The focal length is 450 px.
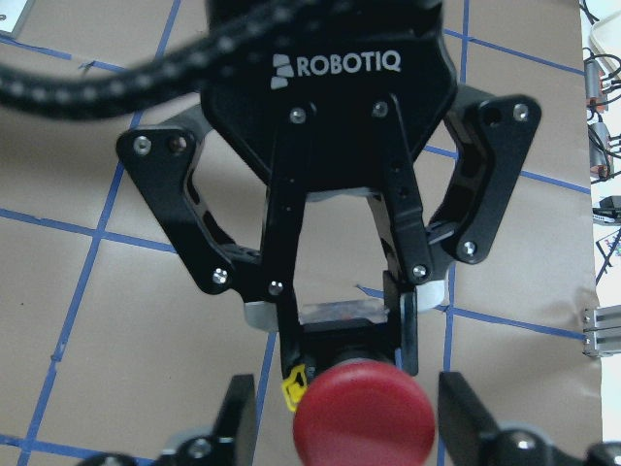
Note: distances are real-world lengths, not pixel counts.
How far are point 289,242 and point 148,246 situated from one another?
1.537 feet

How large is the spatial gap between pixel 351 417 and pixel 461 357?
541 millimetres

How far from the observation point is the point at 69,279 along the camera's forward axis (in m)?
0.545

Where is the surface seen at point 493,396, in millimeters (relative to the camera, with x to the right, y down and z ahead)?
(242, 219, 603)

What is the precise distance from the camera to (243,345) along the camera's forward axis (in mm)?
561

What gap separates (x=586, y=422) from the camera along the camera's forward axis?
61.7 centimetres

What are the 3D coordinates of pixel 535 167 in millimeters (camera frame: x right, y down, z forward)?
(361, -106, 732)

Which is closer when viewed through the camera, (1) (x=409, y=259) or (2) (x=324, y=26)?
(2) (x=324, y=26)

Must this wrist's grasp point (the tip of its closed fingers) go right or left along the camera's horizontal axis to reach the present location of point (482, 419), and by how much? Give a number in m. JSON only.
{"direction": "right", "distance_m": 0.035}

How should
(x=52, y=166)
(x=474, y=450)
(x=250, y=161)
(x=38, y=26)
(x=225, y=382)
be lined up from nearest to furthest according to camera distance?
(x=474, y=450)
(x=250, y=161)
(x=225, y=382)
(x=52, y=166)
(x=38, y=26)

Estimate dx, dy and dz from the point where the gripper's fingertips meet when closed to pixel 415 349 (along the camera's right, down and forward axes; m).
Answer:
(0.028, -0.013, 0.012)

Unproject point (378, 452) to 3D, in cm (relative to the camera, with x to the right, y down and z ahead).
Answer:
(1.8, 5.9, 12.0)

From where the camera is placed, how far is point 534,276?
26.43 inches

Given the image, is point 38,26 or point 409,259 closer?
point 409,259

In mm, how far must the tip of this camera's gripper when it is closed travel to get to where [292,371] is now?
21

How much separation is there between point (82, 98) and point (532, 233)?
69.5 cm

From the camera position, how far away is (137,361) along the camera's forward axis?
0.533 meters

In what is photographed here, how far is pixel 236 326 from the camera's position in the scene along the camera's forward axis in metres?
0.567

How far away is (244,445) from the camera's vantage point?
5.23 inches

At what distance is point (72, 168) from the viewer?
0.587m

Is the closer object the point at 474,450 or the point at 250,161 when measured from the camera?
the point at 474,450

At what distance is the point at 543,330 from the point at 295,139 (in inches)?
24.83

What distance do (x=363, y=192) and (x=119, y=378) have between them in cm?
47.7

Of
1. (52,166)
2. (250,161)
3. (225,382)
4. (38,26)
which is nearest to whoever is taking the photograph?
(250,161)

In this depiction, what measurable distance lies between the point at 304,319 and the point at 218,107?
8.4 centimetres

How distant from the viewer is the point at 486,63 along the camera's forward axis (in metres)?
0.780

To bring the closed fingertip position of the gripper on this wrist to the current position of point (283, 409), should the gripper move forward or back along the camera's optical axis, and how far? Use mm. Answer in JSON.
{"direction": "forward", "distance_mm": 388}
